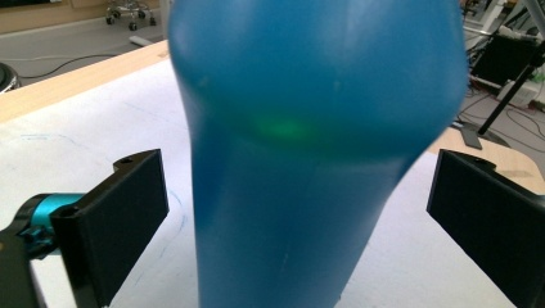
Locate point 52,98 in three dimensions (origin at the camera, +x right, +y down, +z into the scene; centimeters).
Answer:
(-25.4, -6.4, 31.9)

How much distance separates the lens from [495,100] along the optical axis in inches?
85.05

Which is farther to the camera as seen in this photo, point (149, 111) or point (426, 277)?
point (149, 111)

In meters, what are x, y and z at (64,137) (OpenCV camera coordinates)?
(-0.184, -0.014, 0.245)

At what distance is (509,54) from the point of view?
213.1 cm

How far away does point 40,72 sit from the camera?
1.544 m

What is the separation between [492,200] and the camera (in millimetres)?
72

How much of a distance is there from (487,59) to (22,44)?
3.335 m

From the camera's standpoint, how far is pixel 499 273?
6.9 cm

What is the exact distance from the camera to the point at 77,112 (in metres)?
0.276

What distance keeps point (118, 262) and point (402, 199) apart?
0.242m

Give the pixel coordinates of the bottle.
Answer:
(302, 159)

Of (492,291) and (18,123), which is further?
(18,123)

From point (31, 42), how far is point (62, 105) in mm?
2122

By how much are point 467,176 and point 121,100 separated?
31.8 cm

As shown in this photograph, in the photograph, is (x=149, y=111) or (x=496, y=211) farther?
(x=149, y=111)

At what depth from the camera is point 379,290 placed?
0.182 metres

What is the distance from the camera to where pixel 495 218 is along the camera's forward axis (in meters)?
0.071
